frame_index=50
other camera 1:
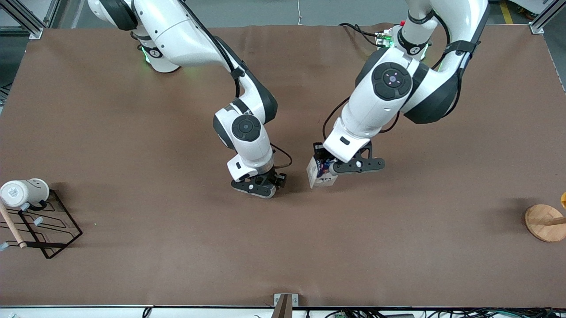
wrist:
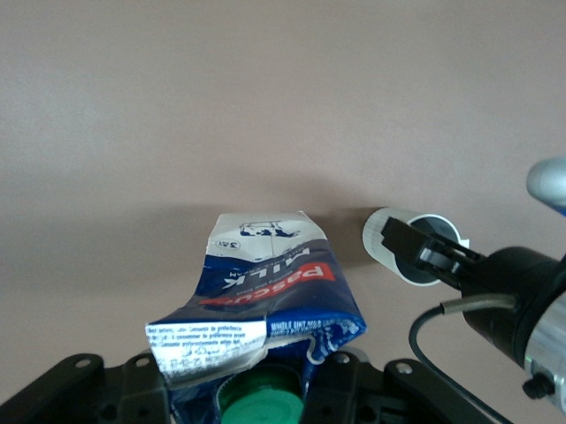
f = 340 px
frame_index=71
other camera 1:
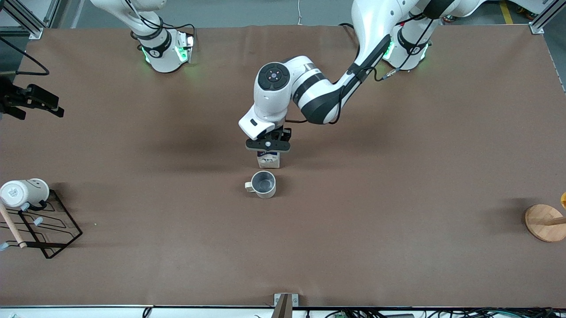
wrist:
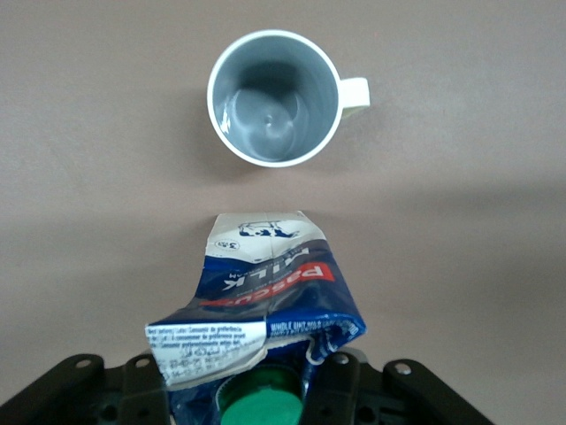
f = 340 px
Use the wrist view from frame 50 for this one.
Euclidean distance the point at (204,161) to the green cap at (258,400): 335 millimetres.
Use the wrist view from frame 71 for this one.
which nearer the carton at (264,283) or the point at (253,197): The carton at (264,283).
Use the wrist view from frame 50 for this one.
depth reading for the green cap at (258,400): 113 millimetres.
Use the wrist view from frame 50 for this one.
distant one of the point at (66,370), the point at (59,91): The point at (59,91).
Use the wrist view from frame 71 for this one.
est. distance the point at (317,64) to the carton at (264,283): 155 millimetres.
